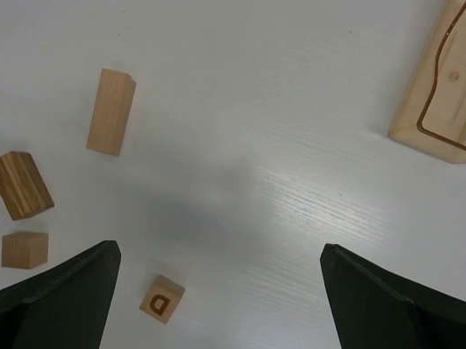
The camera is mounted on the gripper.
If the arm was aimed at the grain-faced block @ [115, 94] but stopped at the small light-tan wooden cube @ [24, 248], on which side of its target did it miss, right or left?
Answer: left
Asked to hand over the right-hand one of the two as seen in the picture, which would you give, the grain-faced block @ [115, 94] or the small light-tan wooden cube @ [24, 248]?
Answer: the grain-faced block
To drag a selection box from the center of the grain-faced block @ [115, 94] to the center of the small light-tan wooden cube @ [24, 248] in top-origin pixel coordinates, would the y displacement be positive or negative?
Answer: positive
